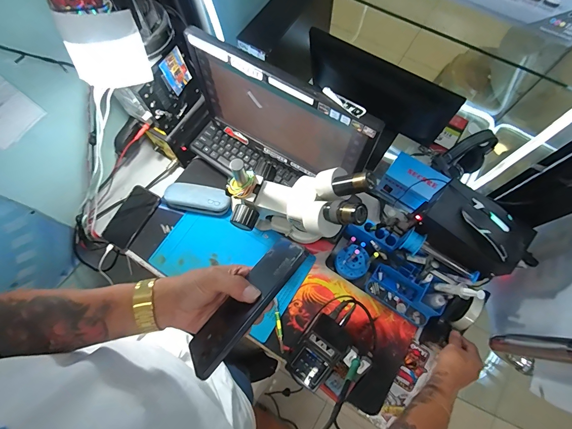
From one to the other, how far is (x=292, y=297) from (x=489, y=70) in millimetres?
1203

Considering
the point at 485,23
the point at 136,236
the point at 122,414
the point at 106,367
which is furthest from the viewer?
the point at 485,23

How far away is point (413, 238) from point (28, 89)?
2.435 feet

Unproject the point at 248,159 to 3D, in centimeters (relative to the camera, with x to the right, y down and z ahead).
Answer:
(-9.3, -13.6, 77.1)

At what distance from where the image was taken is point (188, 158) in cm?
82.8

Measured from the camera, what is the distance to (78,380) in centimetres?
29.6

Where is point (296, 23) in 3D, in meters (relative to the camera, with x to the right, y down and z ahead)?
(0.030, -0.534, 0.876)

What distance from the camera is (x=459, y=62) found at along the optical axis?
50.59 inches

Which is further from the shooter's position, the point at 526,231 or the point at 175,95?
the point at 175,95

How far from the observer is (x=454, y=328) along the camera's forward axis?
0.638 m

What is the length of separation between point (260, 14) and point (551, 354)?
96.3cm

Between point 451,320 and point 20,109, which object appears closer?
point 20,109

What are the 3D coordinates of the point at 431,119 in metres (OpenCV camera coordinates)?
(0.401, -0.261, 0.863)

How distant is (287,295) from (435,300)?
31.3 centimetres

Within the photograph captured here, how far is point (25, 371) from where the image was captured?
277 mm

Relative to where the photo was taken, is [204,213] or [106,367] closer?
[106,367]

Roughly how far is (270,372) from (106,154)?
3.314 feet

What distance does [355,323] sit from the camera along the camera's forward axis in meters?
0.698

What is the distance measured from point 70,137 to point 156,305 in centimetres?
48.8

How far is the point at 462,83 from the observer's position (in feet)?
4.346

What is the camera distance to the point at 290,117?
74.3 cm

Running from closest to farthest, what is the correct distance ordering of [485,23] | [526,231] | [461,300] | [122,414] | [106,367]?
[122,414]
[106,367]
[526,231]
[461,300]
[485,23]

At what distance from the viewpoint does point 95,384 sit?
0.307 m
